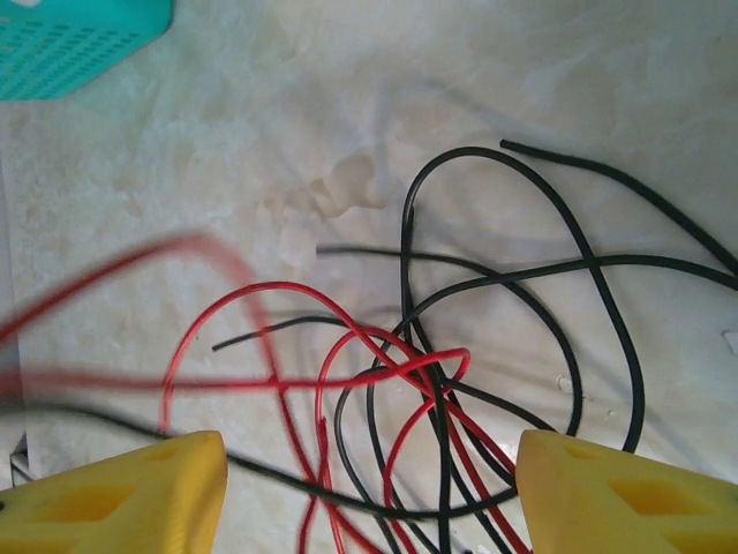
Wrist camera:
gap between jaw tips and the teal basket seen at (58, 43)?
12.2 inches
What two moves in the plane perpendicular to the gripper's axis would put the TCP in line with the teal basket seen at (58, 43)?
left 7.2 inches; up 3.3 inches
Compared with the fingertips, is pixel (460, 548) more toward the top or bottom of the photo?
bottom
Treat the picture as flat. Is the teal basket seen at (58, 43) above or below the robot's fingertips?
above
